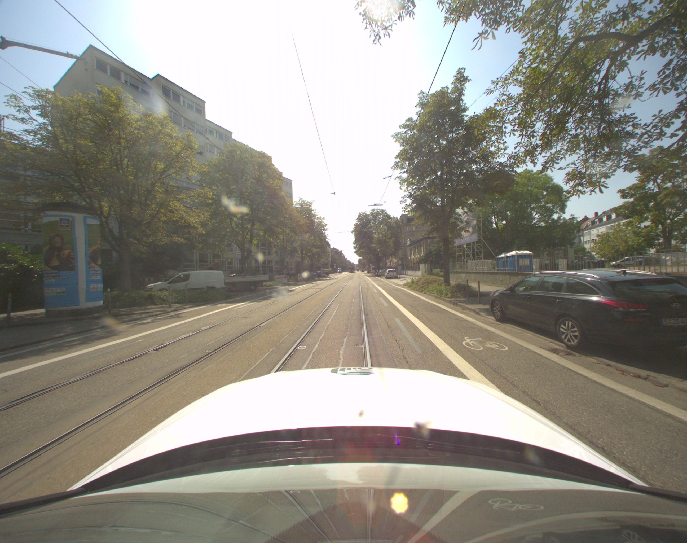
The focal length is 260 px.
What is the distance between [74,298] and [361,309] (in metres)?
10.8

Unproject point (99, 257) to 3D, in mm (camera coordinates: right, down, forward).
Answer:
(-10118, -502, 10445)

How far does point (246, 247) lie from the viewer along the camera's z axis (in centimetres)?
2676

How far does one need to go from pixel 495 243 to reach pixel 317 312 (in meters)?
35.3

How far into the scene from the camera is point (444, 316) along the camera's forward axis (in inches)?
327

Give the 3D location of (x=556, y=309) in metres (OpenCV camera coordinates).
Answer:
(4.31, 0.81, 5.31)

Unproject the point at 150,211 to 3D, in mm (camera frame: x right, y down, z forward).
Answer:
(-11911, -3477, 15471)

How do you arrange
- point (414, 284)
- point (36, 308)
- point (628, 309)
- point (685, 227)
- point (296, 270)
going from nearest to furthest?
point (628, 309)
point (36, 308)
point (414, 284)
point (685, 227)
point (296, 270)

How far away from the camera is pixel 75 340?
6.92 meters

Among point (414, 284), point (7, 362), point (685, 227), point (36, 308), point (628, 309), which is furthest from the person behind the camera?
point (685, 227)

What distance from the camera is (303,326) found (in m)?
7.25

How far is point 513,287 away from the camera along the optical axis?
22.9 feet

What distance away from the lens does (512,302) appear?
22.5 ft

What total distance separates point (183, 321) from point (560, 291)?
35.7 ft

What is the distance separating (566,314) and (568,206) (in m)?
40.2

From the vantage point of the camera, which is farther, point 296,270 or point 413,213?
point 296,270

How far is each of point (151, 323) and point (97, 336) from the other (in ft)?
5.85

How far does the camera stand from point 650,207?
98.1 ft

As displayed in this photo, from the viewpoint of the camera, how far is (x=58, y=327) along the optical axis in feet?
28.4

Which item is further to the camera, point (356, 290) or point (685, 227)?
point (685, 227)

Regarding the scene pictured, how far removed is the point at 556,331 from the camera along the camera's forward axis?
532cm

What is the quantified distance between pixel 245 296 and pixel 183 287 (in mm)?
3693

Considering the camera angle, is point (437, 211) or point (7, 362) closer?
point (7, 362)
